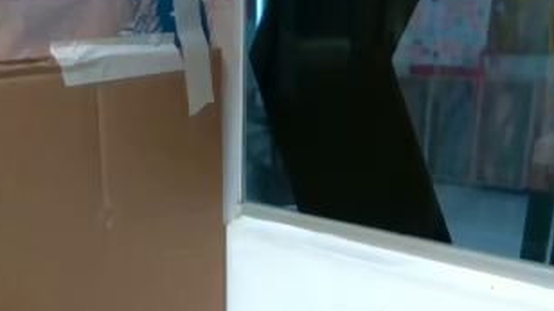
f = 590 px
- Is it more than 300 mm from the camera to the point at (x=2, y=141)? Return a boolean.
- true
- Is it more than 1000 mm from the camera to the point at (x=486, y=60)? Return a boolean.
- false
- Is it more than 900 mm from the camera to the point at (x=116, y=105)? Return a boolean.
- false
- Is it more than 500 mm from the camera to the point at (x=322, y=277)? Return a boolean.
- true
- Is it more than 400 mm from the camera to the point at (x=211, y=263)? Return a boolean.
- true
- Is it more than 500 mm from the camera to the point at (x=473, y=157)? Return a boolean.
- true
